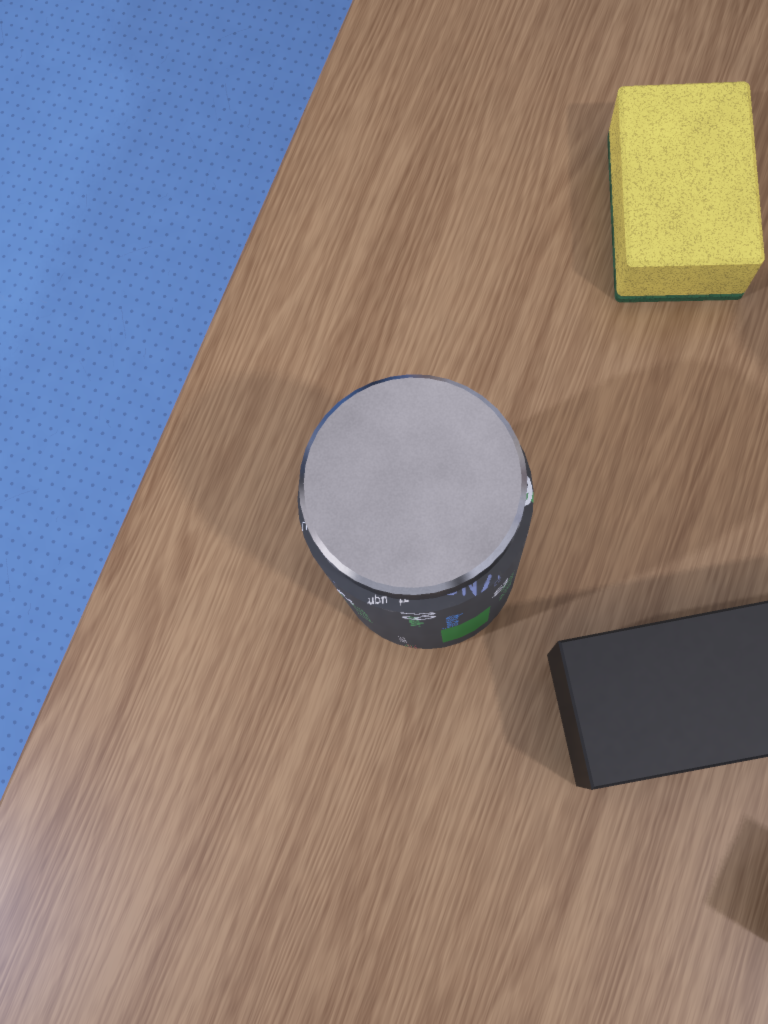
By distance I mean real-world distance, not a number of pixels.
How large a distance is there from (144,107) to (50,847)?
1.360m

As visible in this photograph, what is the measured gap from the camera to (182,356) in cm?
144.7

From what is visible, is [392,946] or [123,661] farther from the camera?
[123,661]

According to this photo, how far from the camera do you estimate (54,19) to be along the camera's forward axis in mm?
1602

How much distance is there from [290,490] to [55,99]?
1.336 meters

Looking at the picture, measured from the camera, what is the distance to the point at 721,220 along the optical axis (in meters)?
0.457

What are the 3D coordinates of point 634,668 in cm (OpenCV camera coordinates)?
(9.8, 6.1, 39.6)

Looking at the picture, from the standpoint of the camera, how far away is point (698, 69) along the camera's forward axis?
1.710 feet

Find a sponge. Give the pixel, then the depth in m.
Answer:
(684, 192), 0.462 m

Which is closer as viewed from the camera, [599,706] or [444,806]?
[599,706]

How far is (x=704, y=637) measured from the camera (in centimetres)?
39.7

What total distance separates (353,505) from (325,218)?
0.238m

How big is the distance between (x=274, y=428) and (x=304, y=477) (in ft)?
0.529

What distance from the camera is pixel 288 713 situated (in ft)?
1.506

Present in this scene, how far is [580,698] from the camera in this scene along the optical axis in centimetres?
39.5

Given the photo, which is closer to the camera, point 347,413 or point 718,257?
point 347,413

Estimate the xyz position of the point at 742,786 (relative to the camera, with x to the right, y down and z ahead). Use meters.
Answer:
(0.155, 0.119, 0.437)

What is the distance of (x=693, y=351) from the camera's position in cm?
48.5
